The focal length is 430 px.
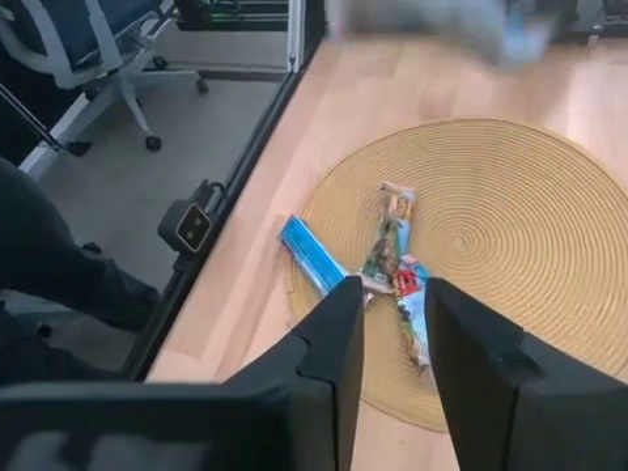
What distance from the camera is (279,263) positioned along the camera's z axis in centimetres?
47.0

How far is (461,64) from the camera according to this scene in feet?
1.909

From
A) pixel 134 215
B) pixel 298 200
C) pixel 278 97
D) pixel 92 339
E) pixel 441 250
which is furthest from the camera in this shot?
pixel 134 215

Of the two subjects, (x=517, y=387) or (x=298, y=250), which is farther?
(x=298, y=250)

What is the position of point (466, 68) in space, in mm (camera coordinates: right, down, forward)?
(215, -235, 576)

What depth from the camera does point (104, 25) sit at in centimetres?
168.7

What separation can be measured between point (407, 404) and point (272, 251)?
0.218 meters

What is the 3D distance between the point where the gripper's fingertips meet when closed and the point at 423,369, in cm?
28.4

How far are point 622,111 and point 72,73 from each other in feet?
6.097

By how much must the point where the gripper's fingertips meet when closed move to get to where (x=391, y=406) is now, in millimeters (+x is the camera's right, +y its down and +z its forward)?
(46, 128, 250)

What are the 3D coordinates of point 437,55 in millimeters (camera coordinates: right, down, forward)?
(182, -264, 605)

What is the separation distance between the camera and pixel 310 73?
65.3 cm

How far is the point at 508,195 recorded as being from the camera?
44.5 centimetres

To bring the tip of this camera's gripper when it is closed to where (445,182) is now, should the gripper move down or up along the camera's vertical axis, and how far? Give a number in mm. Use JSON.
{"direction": "up", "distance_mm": 79}

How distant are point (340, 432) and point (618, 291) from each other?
0.402m

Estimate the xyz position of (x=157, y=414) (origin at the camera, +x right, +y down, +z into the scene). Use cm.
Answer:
(-1.3, 1.4, 3.6)

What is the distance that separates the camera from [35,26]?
158.0 cm

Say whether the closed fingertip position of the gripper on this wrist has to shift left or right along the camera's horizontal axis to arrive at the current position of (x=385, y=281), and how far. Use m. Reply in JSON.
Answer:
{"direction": "right", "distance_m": 0.049}

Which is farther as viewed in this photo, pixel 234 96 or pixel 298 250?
pixel 234 96

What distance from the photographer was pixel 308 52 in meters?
0.678

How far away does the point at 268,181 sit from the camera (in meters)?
0.547

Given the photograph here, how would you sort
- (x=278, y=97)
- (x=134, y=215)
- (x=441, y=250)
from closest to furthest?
(x=441, y=250) < (x=278, y=97) < (x=134, y=215)

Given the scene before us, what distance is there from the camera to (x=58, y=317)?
146.8cm

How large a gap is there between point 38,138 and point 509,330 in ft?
7.745

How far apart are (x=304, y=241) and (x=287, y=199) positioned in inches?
3.56

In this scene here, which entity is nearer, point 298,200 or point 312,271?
point 312,271

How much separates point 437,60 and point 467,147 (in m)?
0.182
